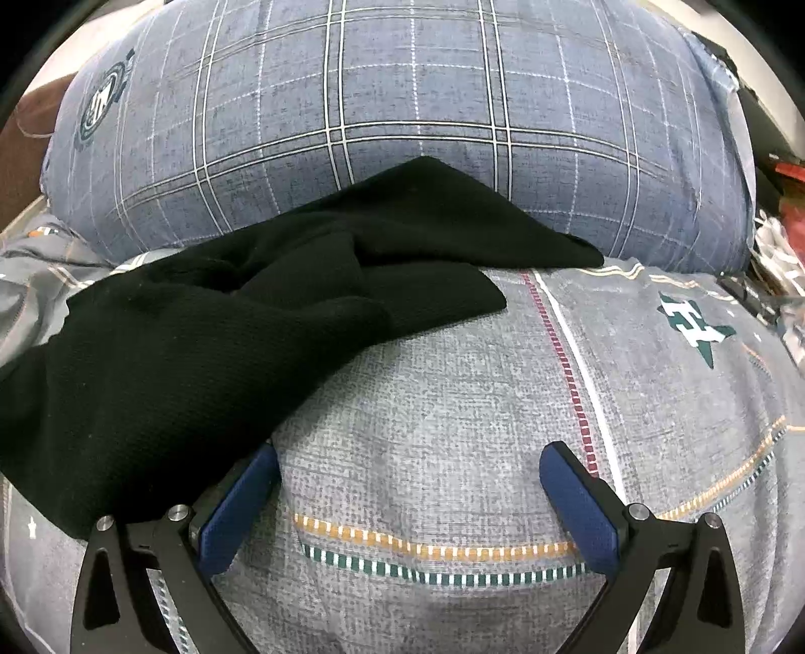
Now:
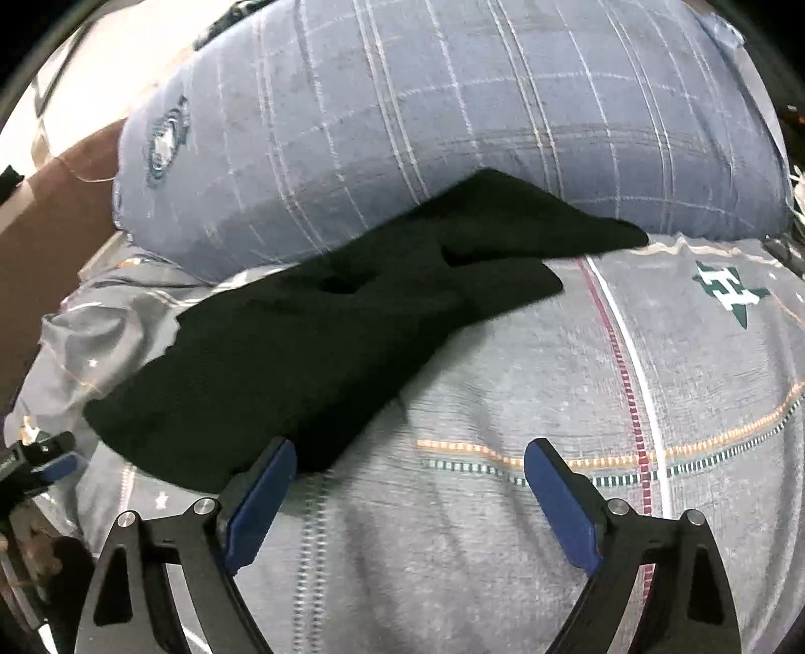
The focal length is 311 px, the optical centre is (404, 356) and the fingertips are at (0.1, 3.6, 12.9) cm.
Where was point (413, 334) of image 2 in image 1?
[312, 346]
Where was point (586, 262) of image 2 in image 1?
[533, 277]
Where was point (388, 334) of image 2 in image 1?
[279, 344]
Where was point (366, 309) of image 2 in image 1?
[255, 311]
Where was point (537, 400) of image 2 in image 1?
[469, 460]
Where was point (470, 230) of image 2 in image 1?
[395, 225]
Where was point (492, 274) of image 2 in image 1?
[417, 281]
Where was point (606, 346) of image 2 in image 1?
[560, 386]
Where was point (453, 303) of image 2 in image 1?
[366, 312]
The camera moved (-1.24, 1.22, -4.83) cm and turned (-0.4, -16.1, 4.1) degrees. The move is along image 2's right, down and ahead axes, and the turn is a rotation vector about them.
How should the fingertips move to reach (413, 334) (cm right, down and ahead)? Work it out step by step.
In image 1: (312, 346)
Lens distortion: too large to triangulate
Depth: about 16.6 cm
Right of the camera = (x - centre x) * depth / focal length = (413 - 404) * 16.6 / 311 = 0.5 cm
Down from the camera = (y - centre y) * depth / focal length = (334 - 356) * 16.6 / 311 = -1.2 cm
Offset = (right, down, depth) - fingertips = (0.5, -1.2, 16.6) - (0.1, 3.6, 12.9) = (0.4, -4.8, 3.7) cm
Is that point where the fingertips would close? no
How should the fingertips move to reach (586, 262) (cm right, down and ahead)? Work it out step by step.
In image 1: (533, 277)
Lens distortion: too large to triangulate
Depth: about 21.1 cm
Right of the camera: about 14.7 cm
Down from the camera: about -7.6 cm
Offset = (right, down, depth) - fingertips = (14.7, -7.6, 21.1) - (0.1, 3.6, 12.9) = (14.6, -11.2, 8.2) cm
Is that point where the fingertips would close? no
